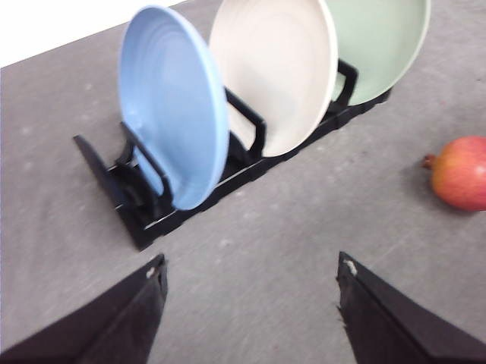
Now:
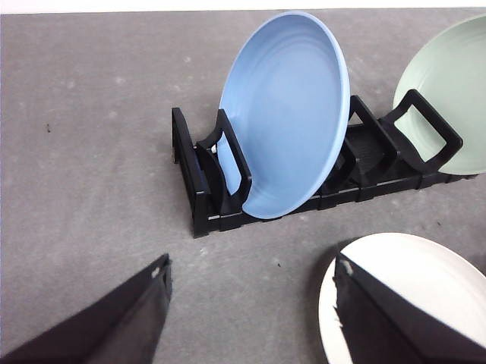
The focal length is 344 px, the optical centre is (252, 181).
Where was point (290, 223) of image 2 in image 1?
[228, 202]
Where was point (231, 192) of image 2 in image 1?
[159, 196]
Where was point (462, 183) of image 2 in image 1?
[377, 108]
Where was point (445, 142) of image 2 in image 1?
[345, 77]
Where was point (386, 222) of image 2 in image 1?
[317, 169]
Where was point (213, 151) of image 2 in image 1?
[134, 163]
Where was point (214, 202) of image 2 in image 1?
[148, 211]
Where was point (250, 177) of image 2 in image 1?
[166, 175]
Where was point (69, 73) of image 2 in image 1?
out of view
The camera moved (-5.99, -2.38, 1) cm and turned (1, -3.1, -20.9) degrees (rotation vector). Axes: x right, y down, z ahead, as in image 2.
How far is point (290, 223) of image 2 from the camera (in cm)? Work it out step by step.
In image 1: (228, 202)
Lens distortion: small
Corrected for the turn = (228, 202) rotated by (-1, 3.1, 20.9) degrees = (239, 201)
Shift in x = 239 - 290 = -51 px
Pixels from centre = 239 - 252 = -13 px
Depth = (focal length * move right - pixels from centre * move ahead) / shift = (344 * (-5.99) - (-13) * 1) / (-51) = (-2060.56 - (-13)) / (-51) = -2047.56 / (-51) = 40.1 cm
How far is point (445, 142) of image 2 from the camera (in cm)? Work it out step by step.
In image 1: (345, 77)
Lens distortion: small
Corrected for the turn = (345, 77) rotated by (-1, 3.1, 20.9) degrees = (395, 125)
Shift in x = 395 - 445 = -50 px
Pixels from centre = 395 - 252 = 143 px
Depth = (focal length * move right - pixels from centre * move ahead) / shift = (344 * (-5.99) - 143 * 1) / (-50) = (-2060.56 - 143) / (-50) = -2203.56 / (-50) = 44.1 cm
